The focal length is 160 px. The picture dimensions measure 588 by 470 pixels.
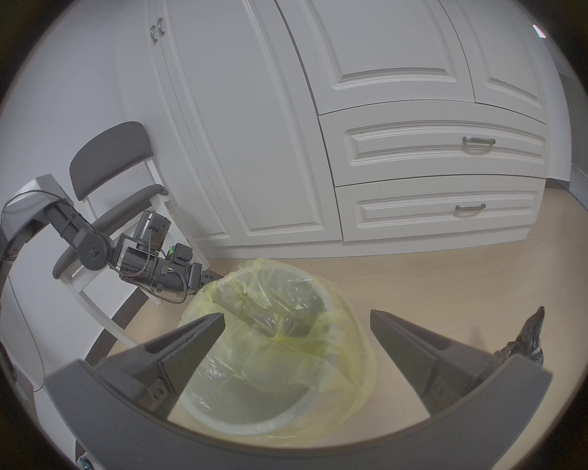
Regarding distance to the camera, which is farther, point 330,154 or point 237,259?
point 237,259

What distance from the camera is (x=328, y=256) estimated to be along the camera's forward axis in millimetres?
572

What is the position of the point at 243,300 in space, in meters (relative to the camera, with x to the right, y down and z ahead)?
(-0.085, 0.108, 0.247)

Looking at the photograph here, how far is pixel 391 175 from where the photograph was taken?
0.338m

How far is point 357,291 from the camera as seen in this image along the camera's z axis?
424 millimetres

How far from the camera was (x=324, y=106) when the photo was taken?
11.53 inches

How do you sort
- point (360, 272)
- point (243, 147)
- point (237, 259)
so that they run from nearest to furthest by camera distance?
point (243, 147) → point (360, 272) → point (237, 259)

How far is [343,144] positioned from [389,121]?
0.117 metres

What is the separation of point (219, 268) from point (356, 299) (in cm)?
62.2

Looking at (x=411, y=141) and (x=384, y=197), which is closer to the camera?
(x=411, y=141)

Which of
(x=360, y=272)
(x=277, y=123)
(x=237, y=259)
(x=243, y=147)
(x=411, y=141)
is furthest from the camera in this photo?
(x=237, y=259)

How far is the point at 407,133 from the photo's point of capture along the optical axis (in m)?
0.269

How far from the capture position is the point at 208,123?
378 mm

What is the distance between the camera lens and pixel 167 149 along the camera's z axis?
1.524 feet

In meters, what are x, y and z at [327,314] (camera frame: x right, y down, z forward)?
(0.037, 0.085, 0.159)

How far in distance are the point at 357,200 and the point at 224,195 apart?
1.439 ft

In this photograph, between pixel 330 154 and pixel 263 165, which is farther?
pixel 263 165

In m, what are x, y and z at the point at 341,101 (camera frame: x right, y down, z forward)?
(0.105, -0.295, 0.276)

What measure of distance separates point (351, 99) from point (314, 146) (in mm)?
139

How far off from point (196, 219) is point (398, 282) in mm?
816

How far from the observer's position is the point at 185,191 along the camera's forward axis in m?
0.568

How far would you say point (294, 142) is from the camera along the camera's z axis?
1.192ft

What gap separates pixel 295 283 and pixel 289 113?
0.373m
